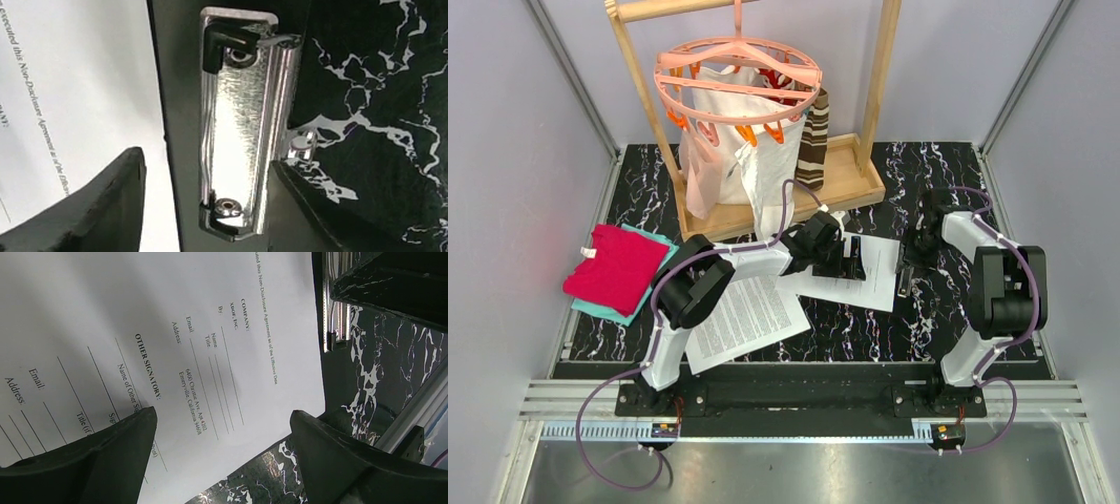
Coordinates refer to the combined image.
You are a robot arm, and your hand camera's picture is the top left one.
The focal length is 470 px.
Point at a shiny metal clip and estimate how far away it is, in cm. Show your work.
Location: (244, 128)
Endpoints: (201, 125), (286, 125)
Size in pixels = 286 - 201 = 85 px
True size ≈ 2.9 cm
Depth = focal length · true size / size in pixels = 470 · 2.9 / 85 = 16.0 cm
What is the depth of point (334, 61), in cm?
13.9
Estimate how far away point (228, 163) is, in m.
0.174
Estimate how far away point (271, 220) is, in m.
0.139
